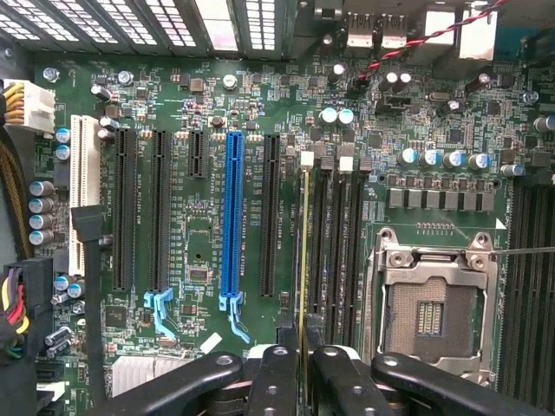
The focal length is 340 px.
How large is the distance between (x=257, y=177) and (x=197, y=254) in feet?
0.18

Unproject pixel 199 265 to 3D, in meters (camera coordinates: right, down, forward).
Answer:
(-0.044, 0.031, 0.198)

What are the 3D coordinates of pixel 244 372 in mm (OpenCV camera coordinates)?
(-9, 48, 102)

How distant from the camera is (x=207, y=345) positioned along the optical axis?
20.0 centimetres

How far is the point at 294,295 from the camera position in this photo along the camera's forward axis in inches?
7.77

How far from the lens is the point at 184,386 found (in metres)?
0.09

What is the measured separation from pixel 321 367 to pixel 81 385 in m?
0.17

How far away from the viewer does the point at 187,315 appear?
0.652ft

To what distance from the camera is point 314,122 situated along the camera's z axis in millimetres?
194

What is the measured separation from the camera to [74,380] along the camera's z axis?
201 millimetres

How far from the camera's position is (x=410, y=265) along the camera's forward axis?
196mm

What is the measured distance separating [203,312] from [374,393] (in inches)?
5.29

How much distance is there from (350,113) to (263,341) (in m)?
0.14

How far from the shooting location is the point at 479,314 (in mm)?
198

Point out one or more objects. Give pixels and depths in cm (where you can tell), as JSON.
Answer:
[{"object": "empty processor socket", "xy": [431, 315], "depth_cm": 19.8}, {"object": "ram", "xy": [303, 251]}]
